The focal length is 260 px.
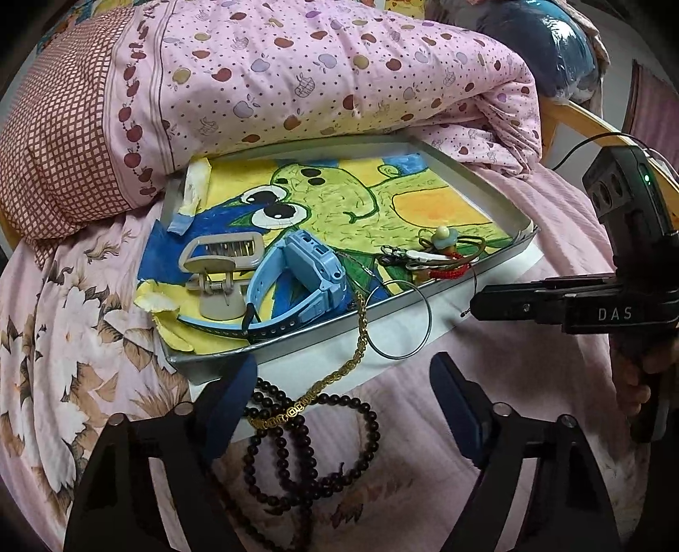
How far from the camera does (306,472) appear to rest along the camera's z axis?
104mm

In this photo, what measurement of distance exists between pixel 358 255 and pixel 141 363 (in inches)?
7.04

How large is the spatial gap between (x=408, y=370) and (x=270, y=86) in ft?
0.869

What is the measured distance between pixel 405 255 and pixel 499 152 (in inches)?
13.73

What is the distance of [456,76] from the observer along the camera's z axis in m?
0.228

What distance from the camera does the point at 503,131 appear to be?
34.4 centimetres

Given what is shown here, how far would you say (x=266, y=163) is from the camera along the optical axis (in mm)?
286

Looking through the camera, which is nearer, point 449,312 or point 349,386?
point 349,386

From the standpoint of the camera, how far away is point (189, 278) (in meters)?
0.172

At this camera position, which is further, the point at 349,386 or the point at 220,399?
the point at 349,386

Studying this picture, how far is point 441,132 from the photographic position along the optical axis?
0.355m

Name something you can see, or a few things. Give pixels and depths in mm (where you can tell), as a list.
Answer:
- tray (297, 340): 139 mm
- black bead string (314, 442)

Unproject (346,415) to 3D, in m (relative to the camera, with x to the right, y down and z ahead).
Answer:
(0.003, 0.069, 0.129)

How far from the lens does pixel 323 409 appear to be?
130mm

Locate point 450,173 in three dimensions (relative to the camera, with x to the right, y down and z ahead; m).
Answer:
(0.152, -0.157, 0.313)

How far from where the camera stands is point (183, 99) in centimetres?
15.4

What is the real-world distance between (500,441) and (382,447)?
3.10 inches

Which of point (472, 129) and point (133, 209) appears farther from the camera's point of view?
point (472, 129)
